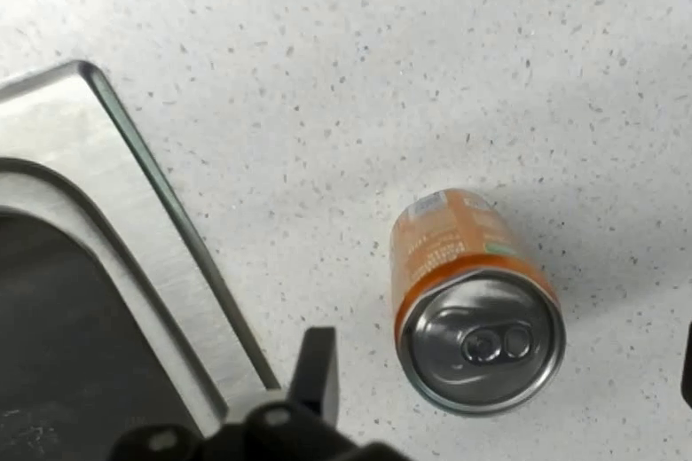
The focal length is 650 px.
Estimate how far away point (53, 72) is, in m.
0.273
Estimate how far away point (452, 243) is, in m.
0.222
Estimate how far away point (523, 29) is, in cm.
27.5
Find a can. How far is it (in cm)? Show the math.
Pixel: (479, 323)
Edges: (397, 350), (530, 261)
Apparent span = √((530 - 397)² + (350 - 261)²) = 160 px
Actual span ≈ 5.2 cm
Depth = focal length × actual span / apparent span = 650 × 5.2 / 160 = 21.1 cm
